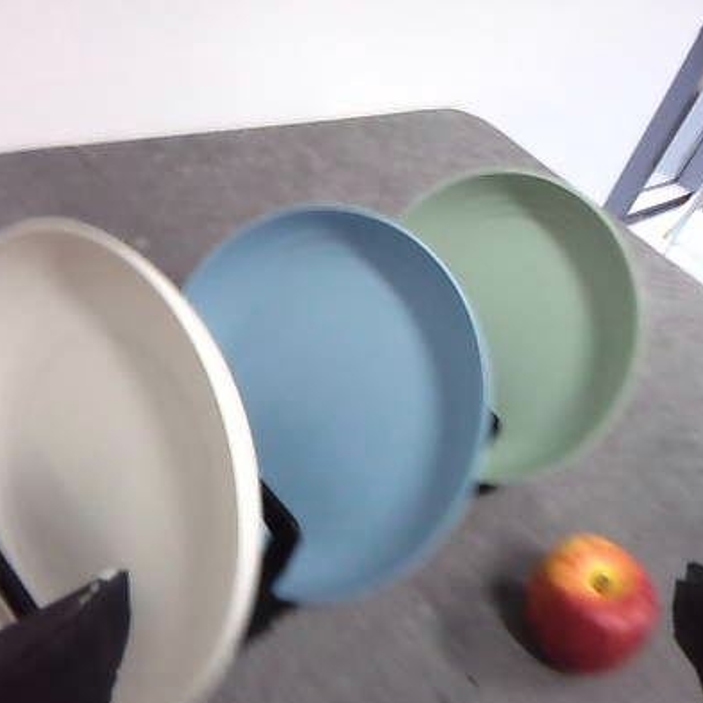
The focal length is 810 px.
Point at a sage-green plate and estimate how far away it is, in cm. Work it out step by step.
Pixel: (539, 260)
Edge pixels: (495, 172), (581, 450)
Size in the image = √((581 − 495)² + (450 − 172)²) = 291 px
True size ≈ 19.2 cm
Distance from the camera = focal length × true size ÷ size in the image = 810 × 19.2 ÷ 291 = 53.4 cm
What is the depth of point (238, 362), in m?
0.47
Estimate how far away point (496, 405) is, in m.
0.55
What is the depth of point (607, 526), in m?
0.59
